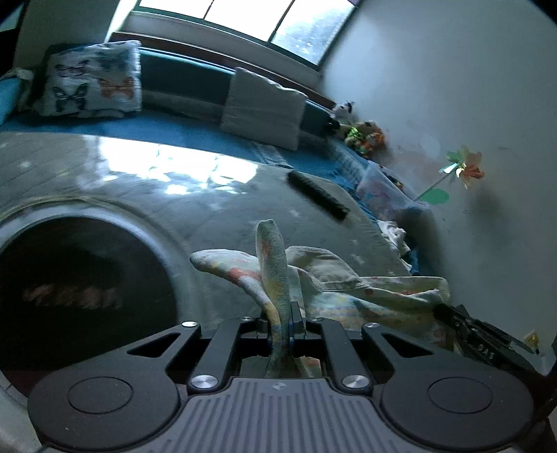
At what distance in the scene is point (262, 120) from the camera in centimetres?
165.2

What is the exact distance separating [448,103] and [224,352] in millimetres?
1976

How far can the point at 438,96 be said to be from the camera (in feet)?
4.455

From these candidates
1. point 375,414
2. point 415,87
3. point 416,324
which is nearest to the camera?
point 375,414

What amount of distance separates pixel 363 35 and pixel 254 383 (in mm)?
2896

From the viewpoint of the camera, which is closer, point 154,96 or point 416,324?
point 416,324

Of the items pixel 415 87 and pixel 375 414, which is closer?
pixel 375 414

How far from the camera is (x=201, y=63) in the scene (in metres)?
1.378

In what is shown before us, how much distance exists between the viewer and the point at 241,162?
0.541m

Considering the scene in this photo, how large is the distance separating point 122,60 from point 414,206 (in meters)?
1.912

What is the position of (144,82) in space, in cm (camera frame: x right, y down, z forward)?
(-85.8, -103.2, 123.7)

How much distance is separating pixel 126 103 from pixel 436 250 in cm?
203.8

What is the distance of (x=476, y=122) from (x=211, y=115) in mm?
1781

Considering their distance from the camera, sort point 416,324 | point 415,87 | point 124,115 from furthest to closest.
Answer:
point 415,87, point 124,115, point 416,324

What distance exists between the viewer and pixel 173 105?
56.05 inches

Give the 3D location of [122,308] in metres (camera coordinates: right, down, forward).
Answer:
(-0.152, 0.061, 0.210)

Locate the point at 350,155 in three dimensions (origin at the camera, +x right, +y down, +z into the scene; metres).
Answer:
(0.523, -0.669, 1.801)

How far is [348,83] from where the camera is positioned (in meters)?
2.055

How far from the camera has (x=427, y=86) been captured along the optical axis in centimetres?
141.3

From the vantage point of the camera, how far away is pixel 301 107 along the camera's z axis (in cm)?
173.1

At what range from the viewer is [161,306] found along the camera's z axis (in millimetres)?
236

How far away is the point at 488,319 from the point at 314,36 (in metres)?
2.938

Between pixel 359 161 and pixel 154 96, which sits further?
pixel 359 161
